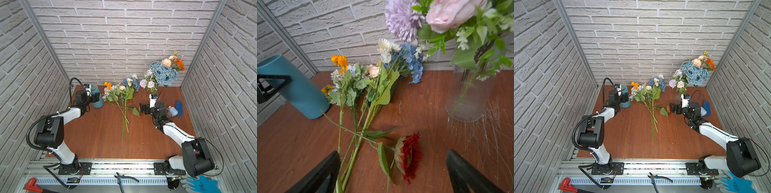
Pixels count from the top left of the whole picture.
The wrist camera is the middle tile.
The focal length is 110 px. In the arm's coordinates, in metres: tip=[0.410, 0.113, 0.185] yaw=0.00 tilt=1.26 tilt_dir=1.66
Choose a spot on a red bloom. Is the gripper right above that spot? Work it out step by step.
Red bloom: pixel (409, 157)
Where the gripper would land: (417, 186)
Offset right in the image ≈ -0.006 m
Offset up in the image ≈ 0.039 m
Image right, in the arm's axes = (cos(yaw), sin(yaw)) = (cos(0.00), sin(0.00)) = (1.000, 0.000)
Image up, in the arm's axes = (-sin(yaw), cos(yaw)) = (0.000, 1.000)
Move = offset right × image right + offset up × image up = -0.006 × (1.000, 0.000) + 0.039 × (0.000, 1.000) = (-0.006, 0.039) m
New position = tip + move = (0.410, 0.113) + (-0.006, 0.039) = (0.404, 0.152) m
Length of the move = √((-0.006)² + 0.039²) = 0.039 m
Lined up (within 0.02 m)? 0.039 ≥ 0.02, so no
